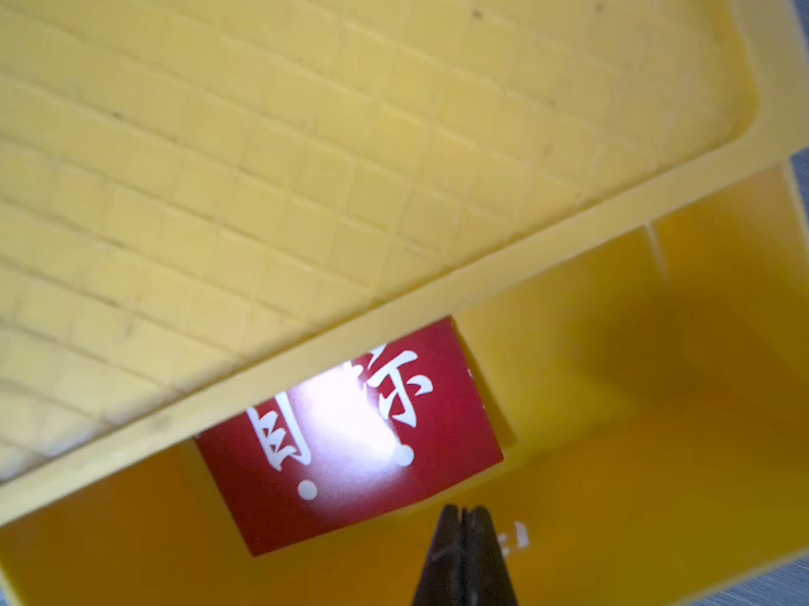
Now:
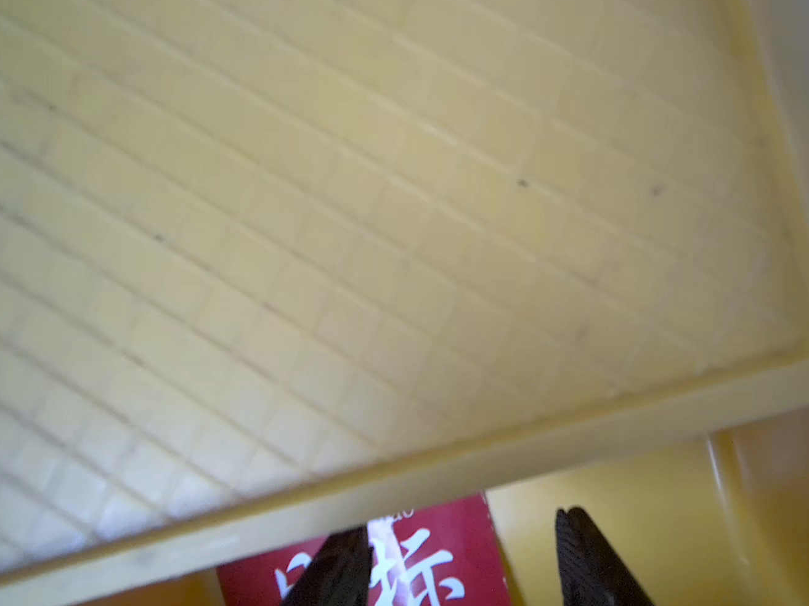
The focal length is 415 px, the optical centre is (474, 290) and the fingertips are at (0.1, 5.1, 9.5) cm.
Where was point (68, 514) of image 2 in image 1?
[72, 406]
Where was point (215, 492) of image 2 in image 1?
[219, 357]
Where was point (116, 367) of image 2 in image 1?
[95, 253]
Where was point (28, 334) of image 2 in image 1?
out of view
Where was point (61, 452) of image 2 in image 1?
[54, 347]
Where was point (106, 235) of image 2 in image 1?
[59, 120]
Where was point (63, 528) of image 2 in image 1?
[70, 420]
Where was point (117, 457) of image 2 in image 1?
[115, 342]
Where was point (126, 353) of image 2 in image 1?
[103, 238]
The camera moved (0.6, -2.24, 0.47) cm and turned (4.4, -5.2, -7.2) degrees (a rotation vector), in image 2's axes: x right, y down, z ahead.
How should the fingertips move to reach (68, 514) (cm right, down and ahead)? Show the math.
Same point in image 1: (72, 406)
Lens distortion: small
Without the rotation = (72, 406) rotated by (-4.4, 5.2, 7.2) degrees = (120, 384)
Disparity in y = 384 - 514 = -130 px
Pixels from centre = 384 - 290 = 94 px
Depth = (focal length × move down - pixels from centre × move ahead) / disparity = (415 × (-2.24) - 94 × 0.47) / (-130) = (-929.6 - 44.18) / (-130) = -973.78 / (-130) = 7.5 cm
Right of the camera ≈ -7.4 cm
Down from the camera ≈ 3.8 cm
Offset = (right, down, depth) - fingertips = (-7.4, 3.8, 7.5) - (0.1, 5.1, 9.5) = (-7.5, -1.3, -2.0) cm
Would the fingertips close on that exact spot? no
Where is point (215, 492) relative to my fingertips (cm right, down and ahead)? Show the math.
Same point in image 1: (219, 357)
Lens distortion: small
Without the rotation = (219, 357) rotated by (-4.4, 5.2, 7.2) degrees = (258, 357)
Disparity in y = 357 - 492 = -135 px
Pixels from centre = 357 - 290 = 67 px
Depth = (focal length × move down - pixels from centre × move ahead) / disparity = (415 × (-2.24) - 67 × 0.47) / (-135) = (-929.6 - 31.49) / (-135) = -961.09 / (-135) = 7.1 cm
Right of the camera ≈ -4.5 cm
Down from the camera ≈ 3.2 cm
Offset = (right, down, depth) - fingertips = (-4.5, 3.2, 7.1) - (0.1, 5.1, 9.5) = (-4.6, -1.9, -2.4) cm
Would the fingertips close on that exact spot? no
